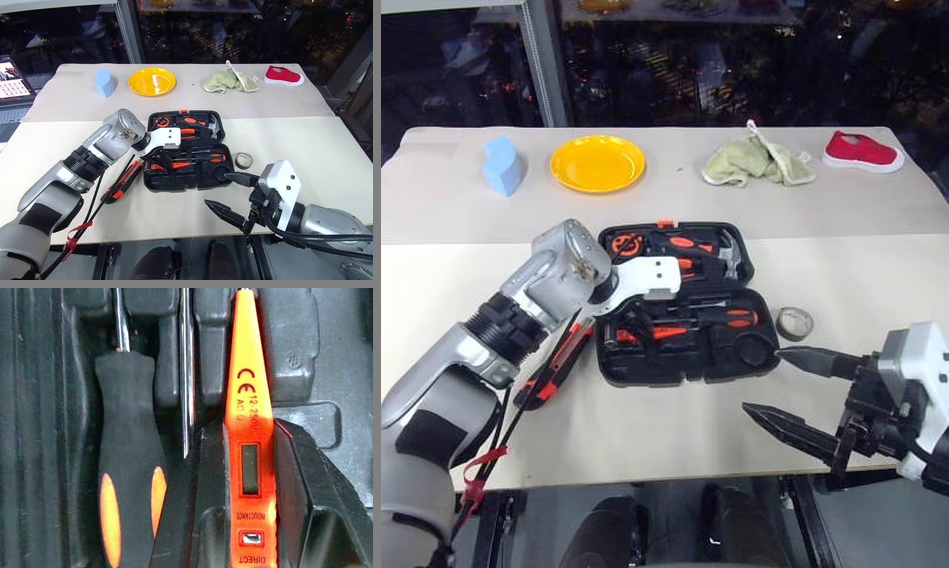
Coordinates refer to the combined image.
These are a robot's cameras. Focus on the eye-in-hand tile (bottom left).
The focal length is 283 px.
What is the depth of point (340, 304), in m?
0.113
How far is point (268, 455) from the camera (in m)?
0.093
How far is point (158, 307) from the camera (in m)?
0.094
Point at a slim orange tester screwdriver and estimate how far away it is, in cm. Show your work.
Position in the image: (248, 449)
Opposite edges: (225, 410), (270, 408)
Apparent span = sqrt((270 - 225)^2 + (410 - 408)^2) = 45 px
True span: about 1.5 cm
Depth = focal length * true span / apparent span = 283 * 1.5 / 45 = 9.4 cm
